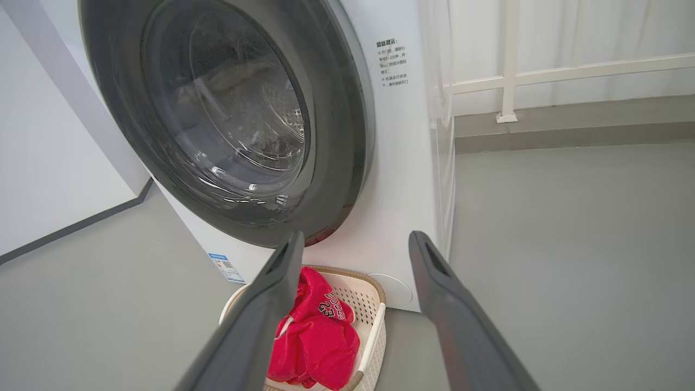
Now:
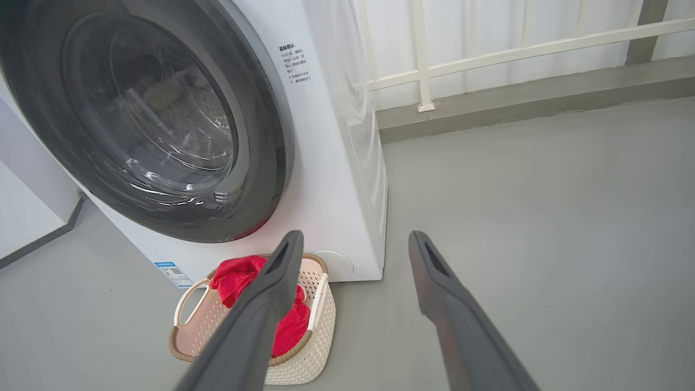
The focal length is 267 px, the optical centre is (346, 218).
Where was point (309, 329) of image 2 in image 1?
[361, 368]
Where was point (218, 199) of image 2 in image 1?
[279, 200]
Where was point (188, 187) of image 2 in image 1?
[251, 186]
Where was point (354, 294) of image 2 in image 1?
[407, 323]
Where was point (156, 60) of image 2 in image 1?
[236, 51]
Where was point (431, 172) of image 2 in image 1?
[508, 194]
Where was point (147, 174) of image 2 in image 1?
[213, 168]
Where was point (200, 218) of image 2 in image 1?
[259, 221]
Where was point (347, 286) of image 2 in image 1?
[400, 314]
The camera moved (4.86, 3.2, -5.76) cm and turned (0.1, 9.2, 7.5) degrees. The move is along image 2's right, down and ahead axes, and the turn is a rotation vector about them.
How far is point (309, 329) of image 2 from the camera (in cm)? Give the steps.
Match in image 1: (361, 368)
Lens distortion: small
Without the rotation = (361, 368) rotated by (-0.1, -9.2, -7.5) degrees = (338, 368)
Parallax in y = 368 - 329 = 39 px
Pixels from centre = 368 - 218 = 150 px
Depth = (focal length * move down - pixels from centre * move ahead) / parallax = (267 * 3.2 - 150 * (-5.76)) / 39 = (854.4 - (-864)) / 39 = 1718.4 / 39 = 44.1 cm
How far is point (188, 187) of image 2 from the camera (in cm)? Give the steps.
Match in image 1: (251, 186)
Lens distortion: small
Without the rotation = (251, 186) rotated by (-0.1, -9.2, -7.5) degrees = (196, 201)
Parallax in y = 201 - 187 = 14 px
Pixels from centre = 201 - 218 = -17 px
Depth = (focal length * move down - pixels from centre * move ahead) / parallax = (267 * 3.2 - (-17) * (-5.76)) / 14 = (854.4 - 97.92) / 14 = 756.48 / 14 = 54.0 cm
